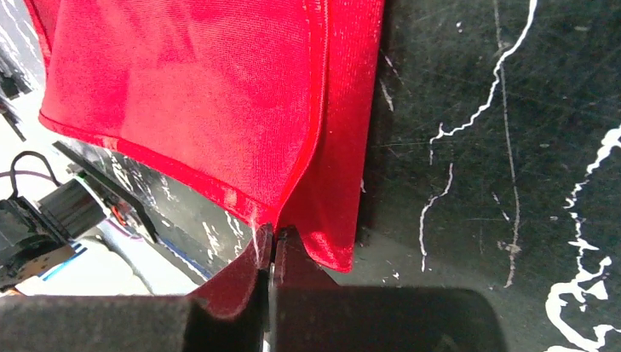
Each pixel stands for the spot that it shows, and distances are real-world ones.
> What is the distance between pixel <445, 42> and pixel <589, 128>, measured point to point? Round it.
3 cm
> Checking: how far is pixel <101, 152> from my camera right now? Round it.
34 cm
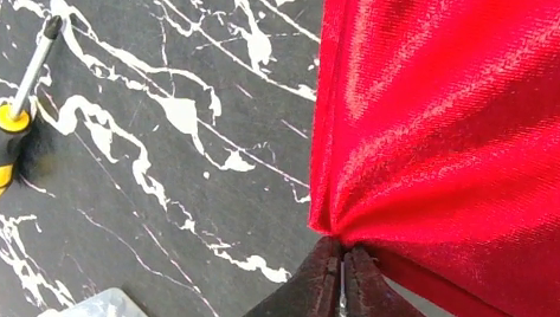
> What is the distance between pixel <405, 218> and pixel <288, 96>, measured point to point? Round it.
5 cm
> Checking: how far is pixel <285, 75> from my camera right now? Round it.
15 cm
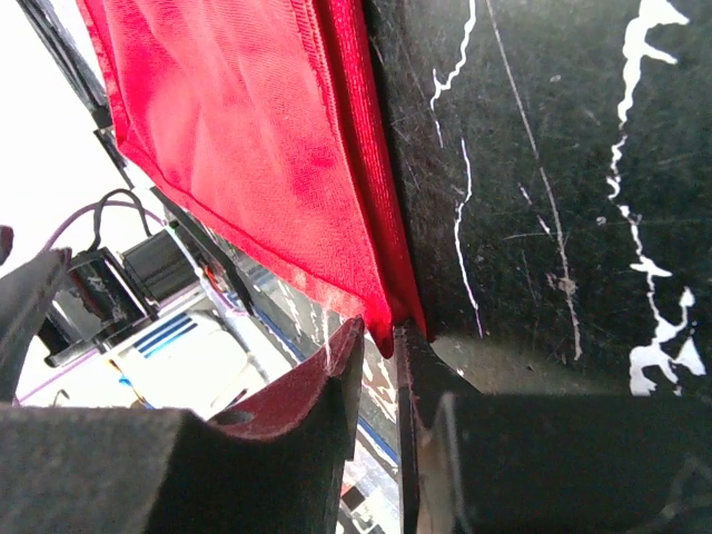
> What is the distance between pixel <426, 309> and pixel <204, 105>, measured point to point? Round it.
12 cm
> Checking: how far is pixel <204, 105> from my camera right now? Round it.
19 cm
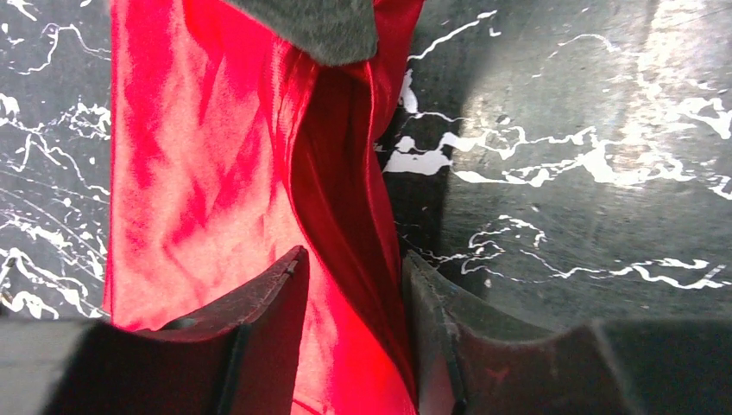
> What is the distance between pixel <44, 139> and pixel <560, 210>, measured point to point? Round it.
35 cm
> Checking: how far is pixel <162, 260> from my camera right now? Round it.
23 cm
